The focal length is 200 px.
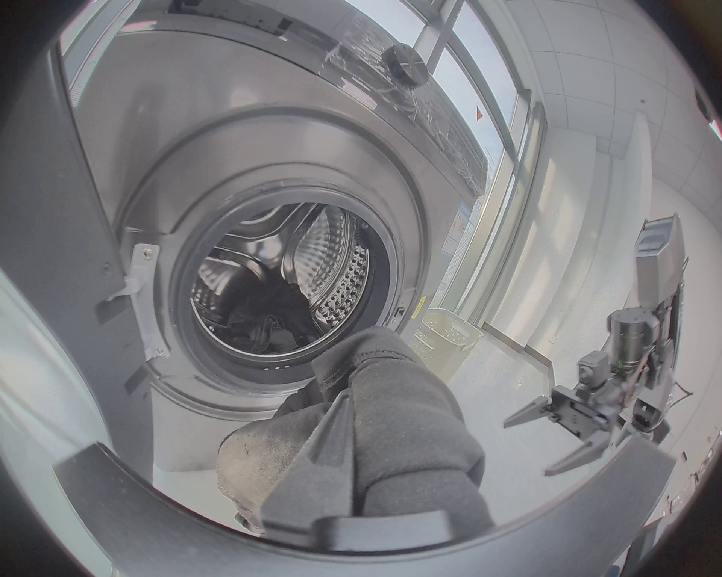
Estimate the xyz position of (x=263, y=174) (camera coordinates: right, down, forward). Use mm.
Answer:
(-88, -102, 149)

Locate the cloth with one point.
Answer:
(405, 422)

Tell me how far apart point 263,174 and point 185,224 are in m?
0.081

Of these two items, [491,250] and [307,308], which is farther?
[491,250]

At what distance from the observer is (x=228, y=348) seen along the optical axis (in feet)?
0.902

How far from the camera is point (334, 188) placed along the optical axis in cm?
19.0

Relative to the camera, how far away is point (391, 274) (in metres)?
0.304

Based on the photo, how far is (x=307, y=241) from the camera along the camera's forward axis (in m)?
0.504

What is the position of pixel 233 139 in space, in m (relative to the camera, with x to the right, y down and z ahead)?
(-0.105, -0.121, 0.117)

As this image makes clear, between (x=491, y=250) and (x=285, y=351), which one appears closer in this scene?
(x=285, y=351)

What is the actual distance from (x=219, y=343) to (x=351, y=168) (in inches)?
12.27

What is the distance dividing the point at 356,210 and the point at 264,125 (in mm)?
128

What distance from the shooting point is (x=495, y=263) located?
189.5cm

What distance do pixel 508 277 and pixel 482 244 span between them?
2.084 feet

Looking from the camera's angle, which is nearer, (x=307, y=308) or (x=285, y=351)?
(x=285, y=351)

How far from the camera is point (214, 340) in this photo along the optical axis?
25.2cm

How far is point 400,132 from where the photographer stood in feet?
0.617

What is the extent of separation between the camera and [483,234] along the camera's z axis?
1.749 metres
